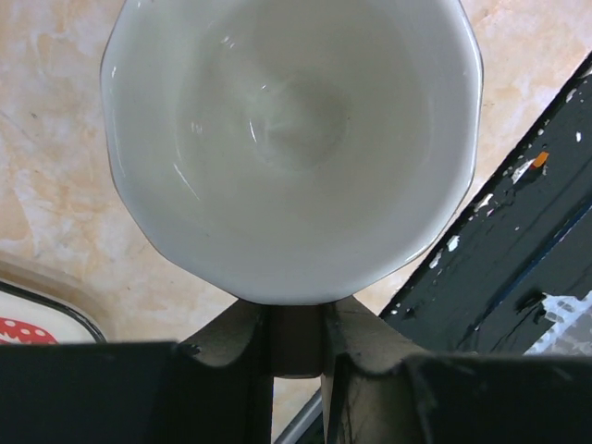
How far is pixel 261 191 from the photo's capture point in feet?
0.362

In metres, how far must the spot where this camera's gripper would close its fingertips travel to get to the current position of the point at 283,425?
0.232

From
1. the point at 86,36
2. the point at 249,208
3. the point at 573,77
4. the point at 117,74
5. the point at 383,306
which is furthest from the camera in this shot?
the point at 383,306

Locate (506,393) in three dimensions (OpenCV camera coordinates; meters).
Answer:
(0.017, 0.014, 0.031)

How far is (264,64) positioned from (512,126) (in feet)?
0.598

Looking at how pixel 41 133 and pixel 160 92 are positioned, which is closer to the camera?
pixel 160 92

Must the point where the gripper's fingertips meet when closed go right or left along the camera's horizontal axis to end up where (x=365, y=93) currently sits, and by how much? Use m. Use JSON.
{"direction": "right", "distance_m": 0.017}

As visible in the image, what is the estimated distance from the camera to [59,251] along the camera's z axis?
0.246m

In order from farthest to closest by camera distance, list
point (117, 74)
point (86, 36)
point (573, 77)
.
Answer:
point (573, 77) > point (86, 36) > point (117, 74)

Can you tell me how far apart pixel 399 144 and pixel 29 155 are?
21.2 cm

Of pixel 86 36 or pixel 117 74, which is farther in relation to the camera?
pixel 86 36

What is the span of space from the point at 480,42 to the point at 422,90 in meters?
0.155

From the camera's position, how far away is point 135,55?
0.282 ft

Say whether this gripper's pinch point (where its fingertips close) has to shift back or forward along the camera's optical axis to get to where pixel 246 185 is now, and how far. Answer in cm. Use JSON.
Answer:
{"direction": "back", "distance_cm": 3.9}

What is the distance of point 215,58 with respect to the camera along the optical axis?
0.101 m

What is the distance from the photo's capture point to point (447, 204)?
9.2cm

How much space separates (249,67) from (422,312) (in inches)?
9.00

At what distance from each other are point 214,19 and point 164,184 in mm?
41

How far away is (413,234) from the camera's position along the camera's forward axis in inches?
3.68

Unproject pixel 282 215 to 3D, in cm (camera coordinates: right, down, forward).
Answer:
(-0.4, -0.2, 10.6)

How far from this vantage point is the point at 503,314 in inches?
11.16

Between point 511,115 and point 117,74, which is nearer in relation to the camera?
point 117,74

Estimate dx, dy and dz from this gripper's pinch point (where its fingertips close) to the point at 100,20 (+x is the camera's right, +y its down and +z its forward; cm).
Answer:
(-9.7, -11.8, 4.5)

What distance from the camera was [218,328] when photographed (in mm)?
86

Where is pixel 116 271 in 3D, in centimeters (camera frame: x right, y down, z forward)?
(-11.5, 3.2, 25.5)

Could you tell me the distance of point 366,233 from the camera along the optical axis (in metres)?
0.096

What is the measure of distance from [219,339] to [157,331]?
0.220 metres
